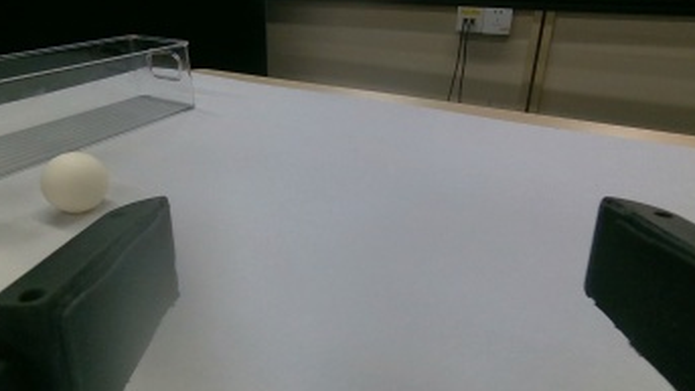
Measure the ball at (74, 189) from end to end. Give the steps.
True span ≈ 3.9 cm
Edges: (74, 152), (74, 211)
Apparent span = 211 − 152 = 59 px
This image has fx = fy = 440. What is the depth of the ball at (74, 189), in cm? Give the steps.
Distance from the camera = focal length × true span ÷ apparent span = 440 × 3.9 ÷ 59 = 29.1 cm
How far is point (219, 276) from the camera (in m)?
0.239
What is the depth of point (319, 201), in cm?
30.9
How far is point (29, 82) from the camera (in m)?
0.346
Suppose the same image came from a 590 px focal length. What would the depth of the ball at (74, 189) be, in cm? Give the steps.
Distance from the camera = focal length × true span ÷ apparent span = 590 × 3.9 ÷ 59 = 39.0 cm
